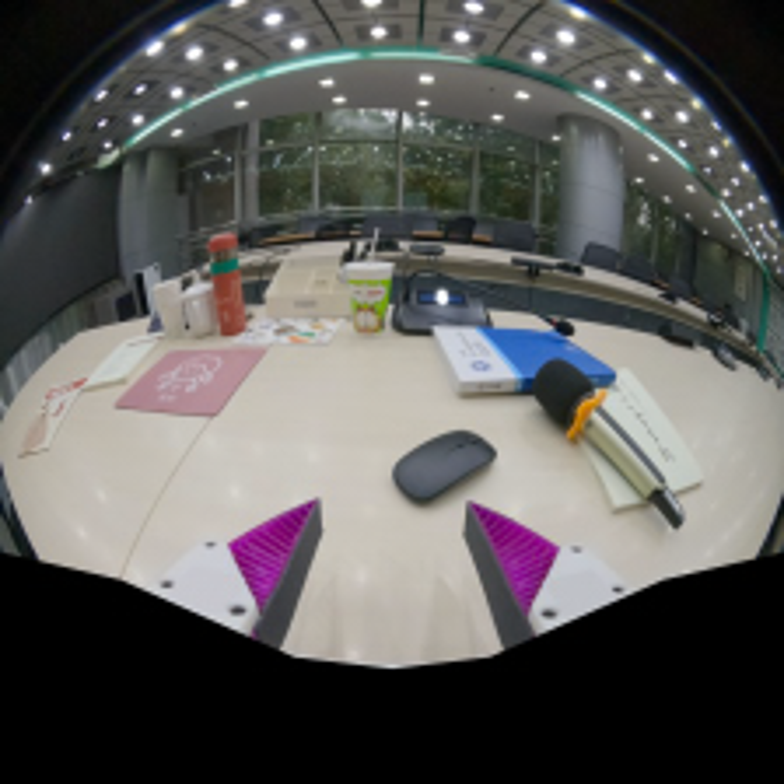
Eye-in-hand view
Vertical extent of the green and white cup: 13.3 cm.
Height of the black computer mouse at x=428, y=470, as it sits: 1.8 cm.
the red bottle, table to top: 20.9 cm.
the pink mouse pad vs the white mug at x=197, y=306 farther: The white mug.
